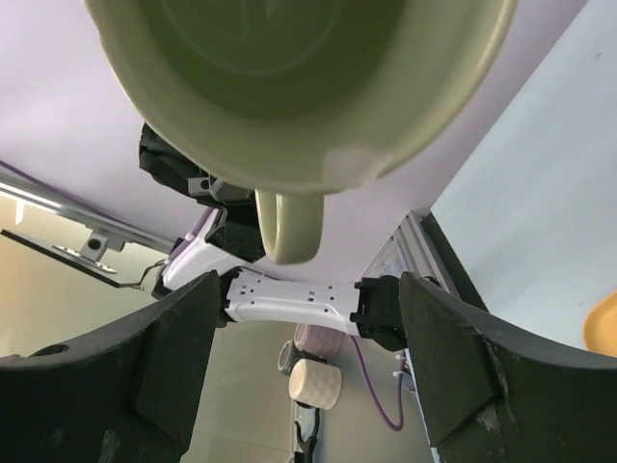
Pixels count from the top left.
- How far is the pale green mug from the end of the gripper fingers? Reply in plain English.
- Straight-line range from the fingertips to the pale green mug: 2.6 inches.
